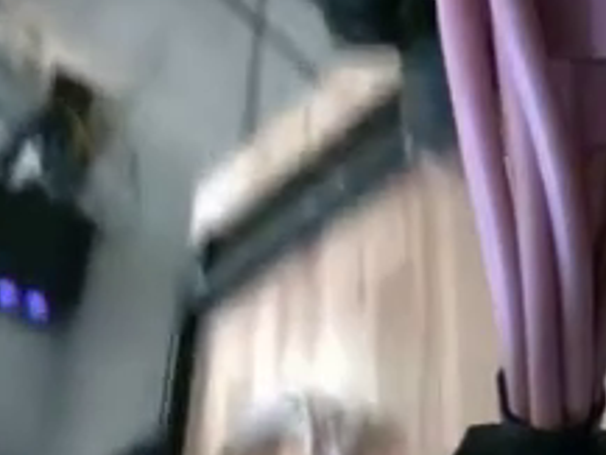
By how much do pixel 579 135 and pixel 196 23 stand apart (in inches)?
159.23

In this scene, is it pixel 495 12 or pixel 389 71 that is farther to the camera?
pixel 389 71

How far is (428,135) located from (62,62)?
15.152 feet

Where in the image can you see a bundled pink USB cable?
[548,157]

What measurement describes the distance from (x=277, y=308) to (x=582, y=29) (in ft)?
2.288

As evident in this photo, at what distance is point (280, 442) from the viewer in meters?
0.677

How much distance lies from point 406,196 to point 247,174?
0.254 m

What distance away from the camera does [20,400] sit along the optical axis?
3.585 m

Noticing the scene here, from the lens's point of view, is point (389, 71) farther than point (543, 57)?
Yes

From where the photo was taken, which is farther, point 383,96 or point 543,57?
point 383,96

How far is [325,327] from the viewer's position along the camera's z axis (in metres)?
0.701

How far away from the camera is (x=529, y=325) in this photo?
0.285ft

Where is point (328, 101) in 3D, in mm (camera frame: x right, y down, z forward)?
(26, -111, 837)

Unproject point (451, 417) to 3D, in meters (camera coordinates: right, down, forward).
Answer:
(0.091, 0.116, 0.540)

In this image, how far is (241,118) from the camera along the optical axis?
318.7cm

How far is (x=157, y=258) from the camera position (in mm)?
3192

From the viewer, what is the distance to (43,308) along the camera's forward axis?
11.822 feet

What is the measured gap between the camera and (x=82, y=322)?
3477mm
